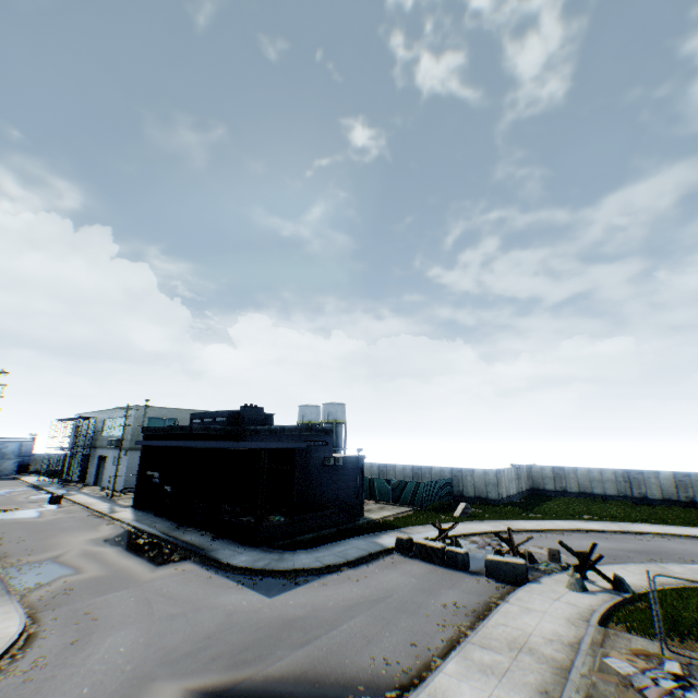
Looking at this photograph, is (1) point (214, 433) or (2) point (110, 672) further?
(1) point (214, 433)

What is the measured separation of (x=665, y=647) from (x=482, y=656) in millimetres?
5469

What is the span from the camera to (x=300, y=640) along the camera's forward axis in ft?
36.7

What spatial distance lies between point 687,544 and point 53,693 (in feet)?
107

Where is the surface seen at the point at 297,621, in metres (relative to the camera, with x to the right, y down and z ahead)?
(-1.84, 9.67, 12.41)

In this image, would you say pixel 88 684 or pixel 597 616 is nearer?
pixel 88 684

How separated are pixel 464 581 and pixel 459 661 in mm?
6855

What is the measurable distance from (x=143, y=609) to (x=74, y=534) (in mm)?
14829

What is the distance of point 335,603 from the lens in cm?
1378

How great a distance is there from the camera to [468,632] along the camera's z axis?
11.8 metres

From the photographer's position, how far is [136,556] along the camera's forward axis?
1905cm

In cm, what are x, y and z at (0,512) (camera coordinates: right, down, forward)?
(-3016, 1411, 3020)

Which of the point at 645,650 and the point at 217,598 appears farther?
the point at 217,598

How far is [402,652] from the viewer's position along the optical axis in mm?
10602

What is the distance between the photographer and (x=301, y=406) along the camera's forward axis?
6431 centimetres

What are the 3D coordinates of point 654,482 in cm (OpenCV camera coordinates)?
(3216, 1404, 3669)

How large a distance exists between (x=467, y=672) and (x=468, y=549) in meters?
12.8

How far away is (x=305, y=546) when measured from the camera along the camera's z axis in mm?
20625

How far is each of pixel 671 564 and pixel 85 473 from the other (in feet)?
206

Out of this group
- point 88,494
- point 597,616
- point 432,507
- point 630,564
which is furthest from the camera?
point 88,494

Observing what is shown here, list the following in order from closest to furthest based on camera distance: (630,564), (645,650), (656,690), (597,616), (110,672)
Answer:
(656,690), (110,672), (645,650), (597,616), (630,564)

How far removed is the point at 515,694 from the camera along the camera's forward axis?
8.61 m

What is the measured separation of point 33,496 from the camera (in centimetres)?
3844
